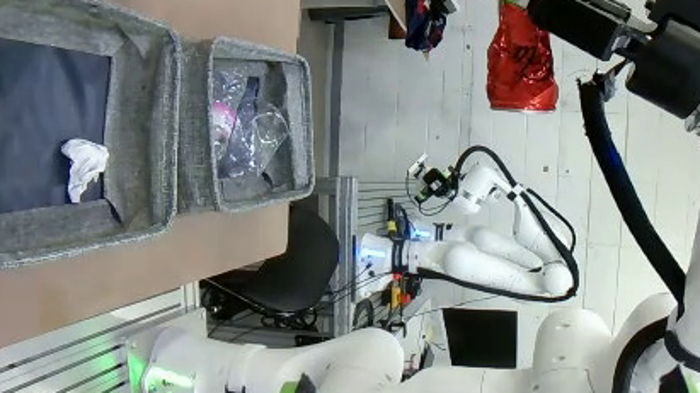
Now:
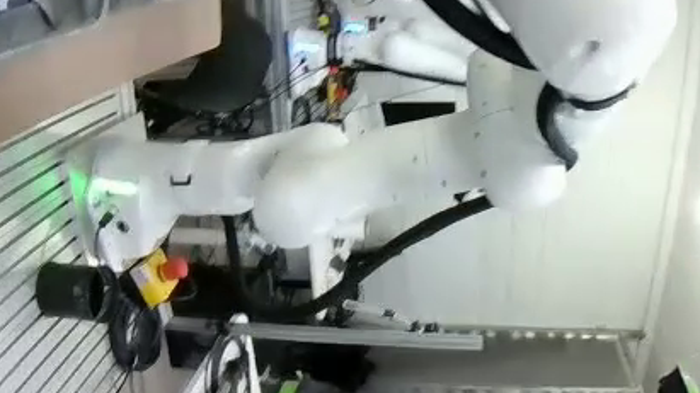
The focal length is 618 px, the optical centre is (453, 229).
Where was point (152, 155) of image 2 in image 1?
[210, 352]
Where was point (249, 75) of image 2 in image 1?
[314, 281]
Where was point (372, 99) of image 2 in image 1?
[434, 305]
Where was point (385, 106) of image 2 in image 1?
[447, 312]
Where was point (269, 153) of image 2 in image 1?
[322, 367]
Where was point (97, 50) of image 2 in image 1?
[164, 249]
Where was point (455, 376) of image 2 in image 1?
out of view
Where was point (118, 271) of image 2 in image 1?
out of view
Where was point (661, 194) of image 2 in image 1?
out of view
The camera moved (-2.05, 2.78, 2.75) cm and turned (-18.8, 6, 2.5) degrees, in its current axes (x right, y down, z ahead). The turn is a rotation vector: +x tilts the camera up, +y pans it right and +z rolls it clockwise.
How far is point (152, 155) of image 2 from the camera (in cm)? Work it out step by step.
Same point in image 1: (210, 352)
Lens distortion: too large to triangulate
Estimated depth ≈ 85.3 cm
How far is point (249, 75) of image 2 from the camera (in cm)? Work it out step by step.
Same point in image 1: (314, 281)
Lens distortion: too large to triangulate
Estimated depth ≈ 154.9 cm
